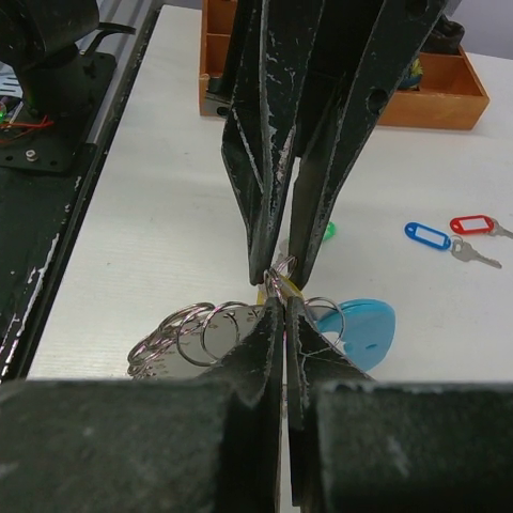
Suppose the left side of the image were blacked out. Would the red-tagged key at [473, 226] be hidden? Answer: No.
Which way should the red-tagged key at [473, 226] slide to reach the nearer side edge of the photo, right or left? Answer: Right.
